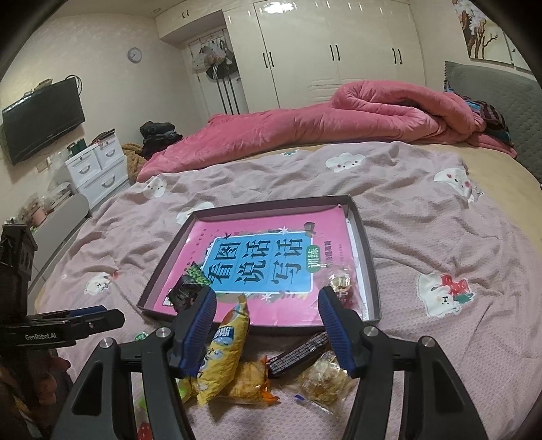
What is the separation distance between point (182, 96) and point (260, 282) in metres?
3.283

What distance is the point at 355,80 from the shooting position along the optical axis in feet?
5.854

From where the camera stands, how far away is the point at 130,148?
1.427 m

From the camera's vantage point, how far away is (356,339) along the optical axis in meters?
0.071

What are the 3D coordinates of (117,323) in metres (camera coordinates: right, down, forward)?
(-0.143, 0.082, 0.146)

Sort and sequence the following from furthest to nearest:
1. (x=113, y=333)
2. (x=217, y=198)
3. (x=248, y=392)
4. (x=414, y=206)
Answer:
1. (x=217, y=198)
2. (x=414, y=206)
3. (x=113, y=333)
4. (x=248, y=392)

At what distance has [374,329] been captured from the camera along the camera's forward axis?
7.3cm

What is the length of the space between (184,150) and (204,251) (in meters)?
0.595

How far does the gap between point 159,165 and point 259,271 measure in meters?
0.676

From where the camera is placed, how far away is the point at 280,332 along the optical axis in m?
0.195

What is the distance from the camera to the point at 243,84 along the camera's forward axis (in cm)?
207.2

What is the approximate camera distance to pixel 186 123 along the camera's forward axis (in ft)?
8.487

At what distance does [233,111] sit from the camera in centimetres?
287.9

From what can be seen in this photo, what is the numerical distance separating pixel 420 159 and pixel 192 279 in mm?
600

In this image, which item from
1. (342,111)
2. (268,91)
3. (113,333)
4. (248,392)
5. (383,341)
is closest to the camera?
(383,341)

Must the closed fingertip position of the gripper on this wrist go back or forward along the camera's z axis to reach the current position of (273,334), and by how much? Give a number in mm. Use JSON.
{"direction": "forward", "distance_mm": 71}

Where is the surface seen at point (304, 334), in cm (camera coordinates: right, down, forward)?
(3.7, 9.9, 19.3)

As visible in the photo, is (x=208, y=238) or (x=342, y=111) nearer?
(x=208, y=238)

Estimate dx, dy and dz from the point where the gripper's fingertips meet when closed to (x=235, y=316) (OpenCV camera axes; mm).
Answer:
(-31, 34, 45)

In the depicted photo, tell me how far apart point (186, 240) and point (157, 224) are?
139 mm

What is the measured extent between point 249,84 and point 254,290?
2.676 metres

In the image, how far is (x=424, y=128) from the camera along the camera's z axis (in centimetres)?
56.0

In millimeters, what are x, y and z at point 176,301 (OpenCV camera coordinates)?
(-122, 85, 247)

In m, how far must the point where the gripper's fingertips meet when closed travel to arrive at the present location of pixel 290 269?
0.149

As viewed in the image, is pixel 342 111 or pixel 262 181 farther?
pixel 342 111

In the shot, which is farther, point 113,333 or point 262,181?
point 262,181

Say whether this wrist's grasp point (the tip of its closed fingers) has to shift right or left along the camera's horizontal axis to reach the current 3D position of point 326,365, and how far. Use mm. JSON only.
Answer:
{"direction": "right", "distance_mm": 50}
